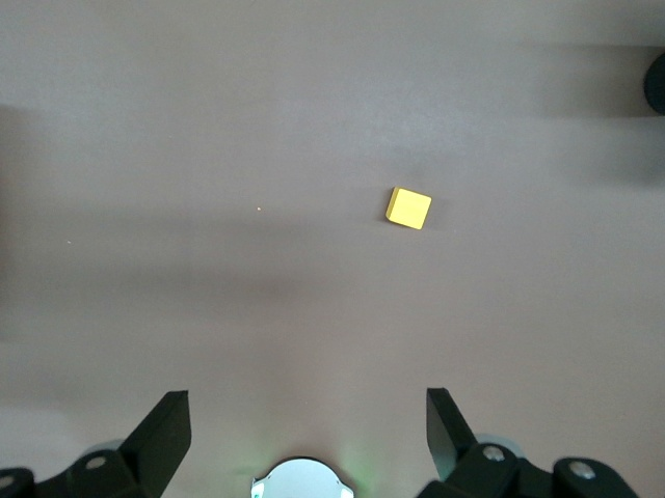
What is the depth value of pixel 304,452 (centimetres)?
73.0 centimetres
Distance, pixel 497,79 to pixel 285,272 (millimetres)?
434 millimetres
